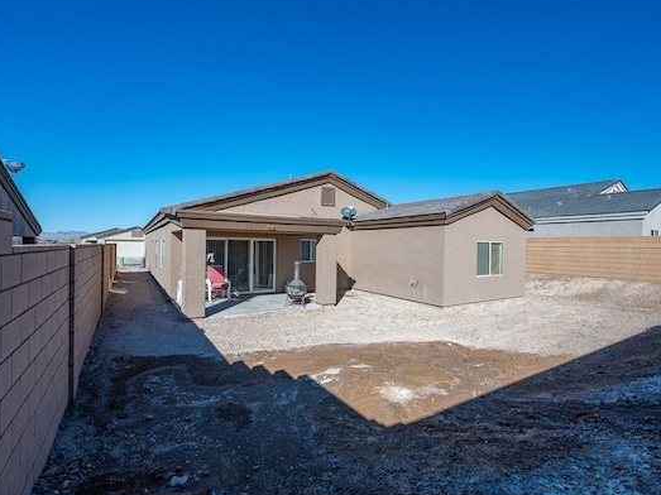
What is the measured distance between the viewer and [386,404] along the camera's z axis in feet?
17.6

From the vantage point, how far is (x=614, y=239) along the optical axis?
16.9 metres

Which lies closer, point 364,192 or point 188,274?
point 188,274

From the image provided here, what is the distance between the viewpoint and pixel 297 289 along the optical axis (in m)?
13.0

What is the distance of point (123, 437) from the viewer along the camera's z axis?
447cm

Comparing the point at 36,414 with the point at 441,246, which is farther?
the point at 441,246

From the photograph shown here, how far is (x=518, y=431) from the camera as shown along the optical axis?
4290mm

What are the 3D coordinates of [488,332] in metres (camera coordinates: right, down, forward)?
(4.07, 2.20, 10.20)

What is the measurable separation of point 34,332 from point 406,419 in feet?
13.1

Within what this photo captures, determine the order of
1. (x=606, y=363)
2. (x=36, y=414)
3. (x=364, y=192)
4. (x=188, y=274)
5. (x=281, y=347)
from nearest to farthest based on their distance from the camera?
(x=36, y=414), (x=606, y=363), (x=281, y=347), (x=188, y=274), (x=364, y=192)

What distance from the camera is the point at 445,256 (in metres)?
12.8

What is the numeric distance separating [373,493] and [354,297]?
12.0 metres

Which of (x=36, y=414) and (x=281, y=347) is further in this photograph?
(x=281, y=347)

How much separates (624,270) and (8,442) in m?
20.1

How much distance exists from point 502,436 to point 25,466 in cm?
433

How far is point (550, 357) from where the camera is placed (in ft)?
25.7

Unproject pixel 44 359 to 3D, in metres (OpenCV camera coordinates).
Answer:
(-2.69, 1.06, 3.82)

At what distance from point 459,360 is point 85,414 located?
612 centimetres

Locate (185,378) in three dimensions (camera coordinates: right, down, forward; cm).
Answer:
(-238, 215, 660)

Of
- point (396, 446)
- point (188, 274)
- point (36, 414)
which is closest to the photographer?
point (36, 414)

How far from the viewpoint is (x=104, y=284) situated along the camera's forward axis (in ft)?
41.5

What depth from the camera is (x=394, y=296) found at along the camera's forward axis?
48.4 ft

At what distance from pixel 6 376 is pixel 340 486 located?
8.81 feet
